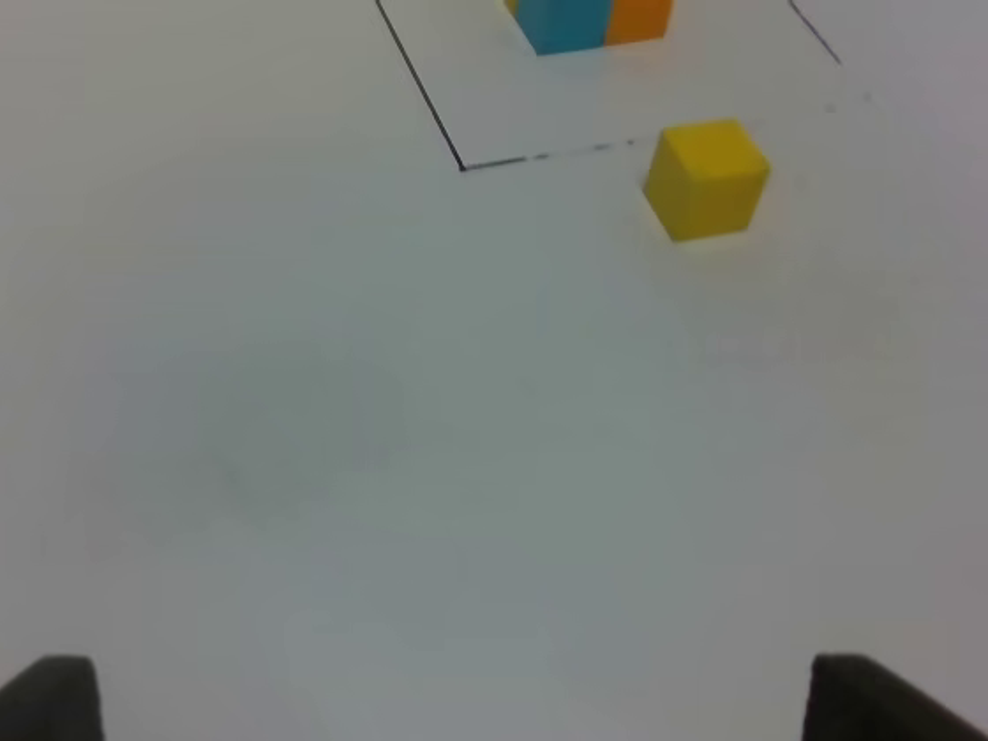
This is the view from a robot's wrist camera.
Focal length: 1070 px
Operator: What's the minimum gripper opening that fits around the small matte yellow cube at column 708, row 177? Reply in plain English.
Robot: To grasp the small matte yellow cube at column 708, row 177, the gripper must open about 2.4 in.
Operator: At what distance from the camera does the small matte yellow cube at column 708, row 177 appear? Reply in plain English.
Robot: The distance between the lens and the small matte yellow cube at column 708, row 177 is 19.3 in.
